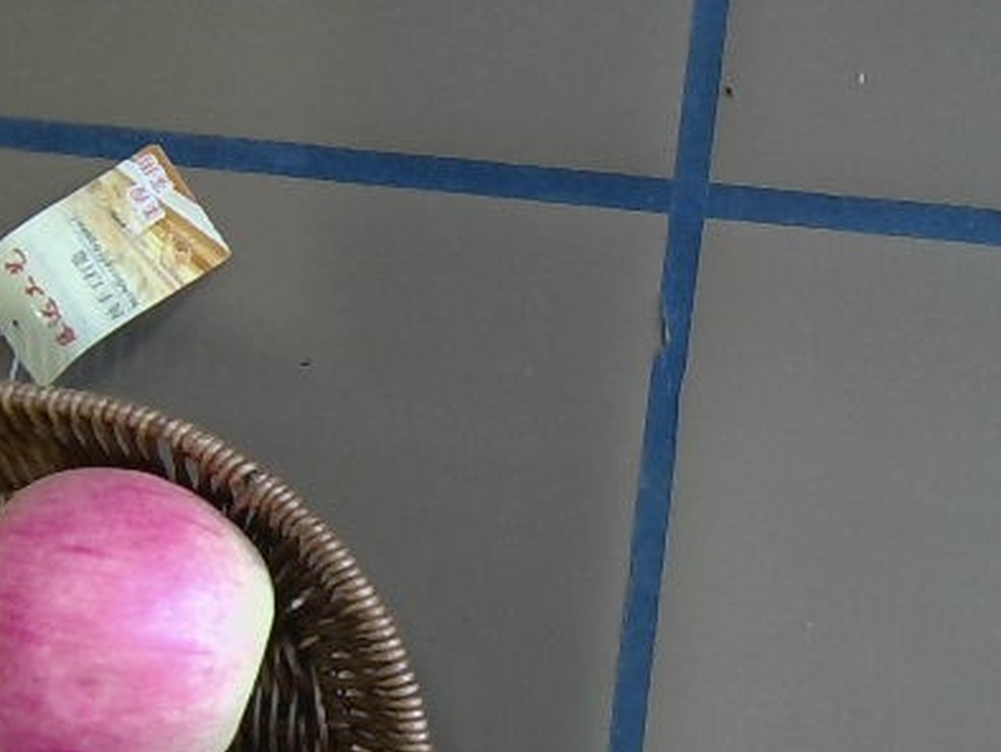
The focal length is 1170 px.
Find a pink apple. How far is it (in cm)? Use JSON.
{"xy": [115, 603], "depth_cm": 27.9}
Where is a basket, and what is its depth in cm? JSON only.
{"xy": [336, 730], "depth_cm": 35.2}
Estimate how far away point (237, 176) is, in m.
0.356
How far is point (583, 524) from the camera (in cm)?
35.1
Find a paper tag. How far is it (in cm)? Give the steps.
Pixel: (87, 265)
Endpoints: (0, 327), (193, 194)
Size in the image = √((193 - 0)² + (327 - 194)²) = 234 px
Physical size ≈ 7.2 cm
Distance from the camera = focal length × physical size / size in the image = 1170 × 7.2 / 234 = 36.0 cm
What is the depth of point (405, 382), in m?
0.354
